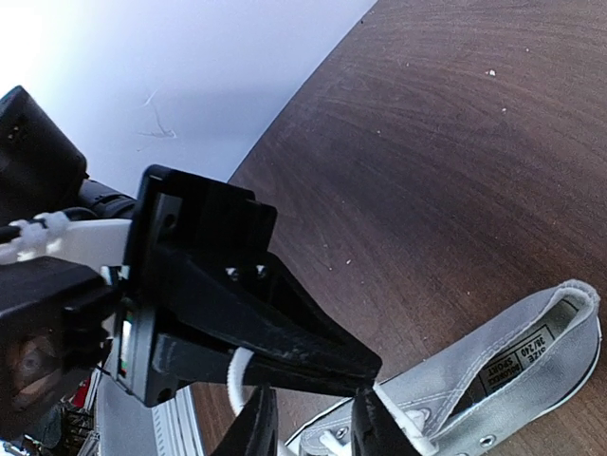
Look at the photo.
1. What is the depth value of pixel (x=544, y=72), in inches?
8.4 in
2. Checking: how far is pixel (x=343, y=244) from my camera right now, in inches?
12.2 in
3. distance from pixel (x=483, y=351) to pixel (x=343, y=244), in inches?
7.5 in
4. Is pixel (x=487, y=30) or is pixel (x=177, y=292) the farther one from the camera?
Pixel (x=487, y=30)
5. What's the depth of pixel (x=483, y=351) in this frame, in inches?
5.1 in
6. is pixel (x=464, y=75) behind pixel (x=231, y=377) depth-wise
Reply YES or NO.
YES
